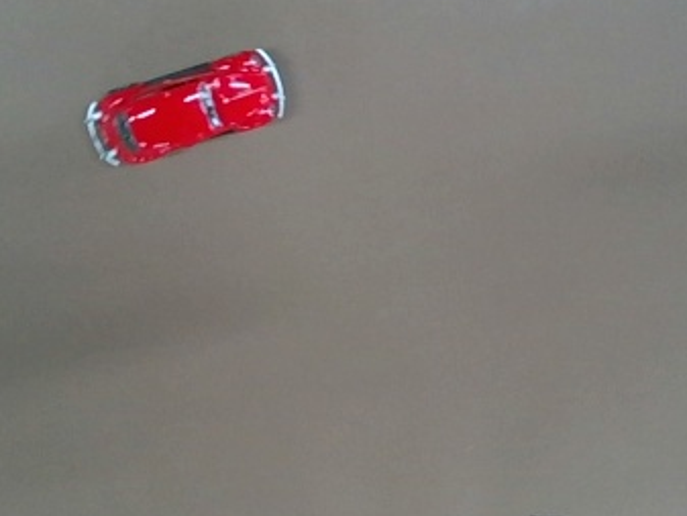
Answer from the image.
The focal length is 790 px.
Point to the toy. (190, 107)
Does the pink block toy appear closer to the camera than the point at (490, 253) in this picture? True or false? Pink block toy not visible.
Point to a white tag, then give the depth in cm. Not in frame.
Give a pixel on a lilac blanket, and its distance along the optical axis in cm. No lilac blanket in view.
